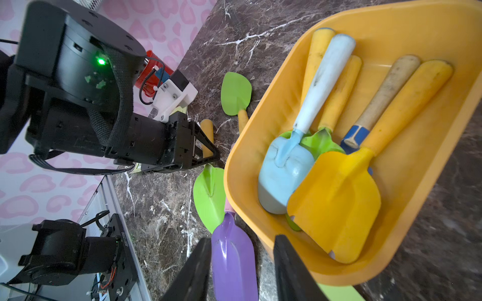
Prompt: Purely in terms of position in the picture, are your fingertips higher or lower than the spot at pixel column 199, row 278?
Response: In the picture, the fingertips appear higher than the spot at pixel column 199, row 278.

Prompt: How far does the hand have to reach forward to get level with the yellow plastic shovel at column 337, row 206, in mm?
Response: Close to 56 millimetres.

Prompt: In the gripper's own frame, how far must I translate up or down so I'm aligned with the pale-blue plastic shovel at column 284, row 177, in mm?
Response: It's 26 millimetres down in the gripper's frame.

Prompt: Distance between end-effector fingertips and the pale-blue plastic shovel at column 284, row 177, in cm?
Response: It measures 11.6 centimetres.

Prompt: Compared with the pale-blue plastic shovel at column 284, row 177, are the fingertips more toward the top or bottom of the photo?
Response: The fingertips are nearer the bottom of the photo than the pale-blue plastic shovel at column 284, row 177.

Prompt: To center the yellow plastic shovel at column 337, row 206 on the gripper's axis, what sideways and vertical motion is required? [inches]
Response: Shift 3.5 inches right and 0.9 inches down.

